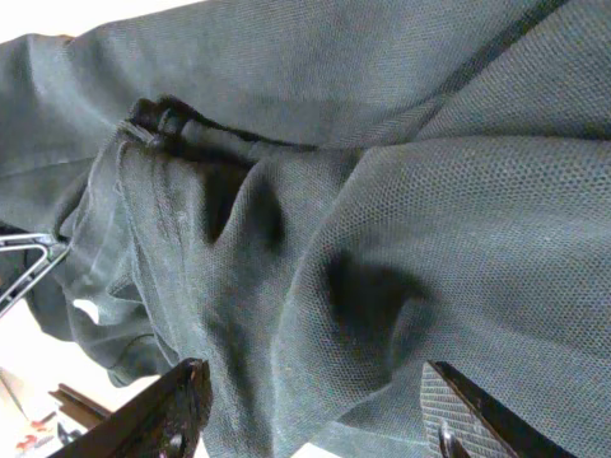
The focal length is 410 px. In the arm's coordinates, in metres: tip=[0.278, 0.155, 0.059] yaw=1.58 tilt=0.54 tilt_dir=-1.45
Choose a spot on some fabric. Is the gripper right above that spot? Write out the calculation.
Fabric: at (516, 118)
Going straight down, the gripper lands at: (413, 252)
Offset right in the picture ≈ 0.022 m
Offset up in the picture ≈ 0.049 m
Picture right, in the arm's axes = (cos(yaw), sin(yaw)) = (cos(1.58), sin(1.58)) = (-0.009, 1.000)
Picture up, in the arm's axes = (-sin(yaw), cos(yaw)) = (-1.000, -0.009)
Move = offset right * picture right + offset up * picture up = 0.022 * (-0.009, 1.000) + 0.049 * (-1.000, -0.009) = (-0.049, 0.022) m
New position = tip + move = (0.278, 0.155) + (-0.049, 0.022) = (0.229, 0.177) m
Length of the move = sqrt((-0.049)^2 + 0.022^2) = 0.054 m
Lined up (within 0.02 m)? 0.054 >= 0.02, so no
